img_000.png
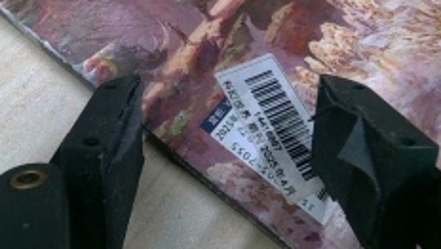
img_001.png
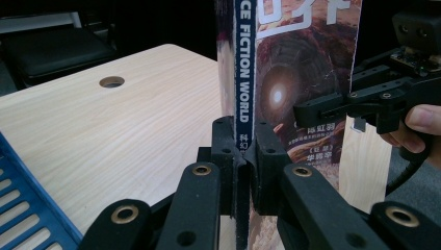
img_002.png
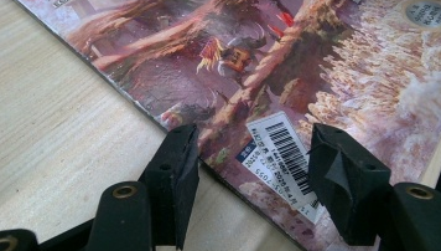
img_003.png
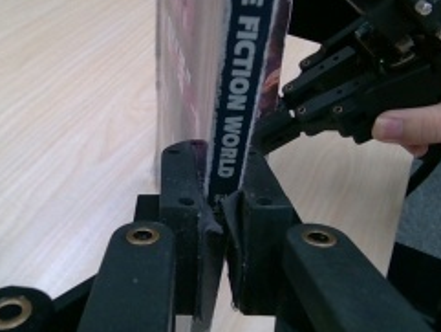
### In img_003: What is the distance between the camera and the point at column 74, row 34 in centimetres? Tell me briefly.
Roughly 48.5 centimetres from the viewpoint.

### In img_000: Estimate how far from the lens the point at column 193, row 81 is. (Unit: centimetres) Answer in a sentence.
That's 11.6 centimetres.

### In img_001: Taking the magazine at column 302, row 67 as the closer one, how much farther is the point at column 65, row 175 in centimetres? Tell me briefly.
10.4 centimetres.

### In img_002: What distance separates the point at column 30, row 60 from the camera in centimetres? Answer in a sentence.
The depth is 13.2 centimetres.

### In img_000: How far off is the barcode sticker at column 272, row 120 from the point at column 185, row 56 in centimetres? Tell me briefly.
Around 3.1 centimetres.

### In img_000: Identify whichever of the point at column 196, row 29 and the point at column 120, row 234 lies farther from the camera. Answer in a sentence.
The point at column 196, row 29 sits farther back.

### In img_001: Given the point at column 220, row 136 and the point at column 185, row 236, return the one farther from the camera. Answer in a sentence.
That would be the point at column 220, row 136.

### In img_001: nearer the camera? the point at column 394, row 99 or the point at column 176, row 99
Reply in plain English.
The point at column 394, row 99, by the look of it.

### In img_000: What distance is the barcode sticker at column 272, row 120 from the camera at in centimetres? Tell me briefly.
11.6 centimetres.

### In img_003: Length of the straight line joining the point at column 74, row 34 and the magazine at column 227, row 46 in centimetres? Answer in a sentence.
I'd say 48.4 centimetres.

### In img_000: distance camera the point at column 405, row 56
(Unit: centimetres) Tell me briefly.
Somewhere near 13.7 centimetres.

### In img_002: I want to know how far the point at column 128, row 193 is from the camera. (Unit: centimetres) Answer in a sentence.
The point at column 128, row 193 sits about 6.7 centimetres away.

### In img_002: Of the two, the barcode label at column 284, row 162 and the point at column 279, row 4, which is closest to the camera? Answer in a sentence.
The barcode label at column 284, row 162 sits closer.

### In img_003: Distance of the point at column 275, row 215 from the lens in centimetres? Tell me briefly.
Approximately 8.0 centimetres.

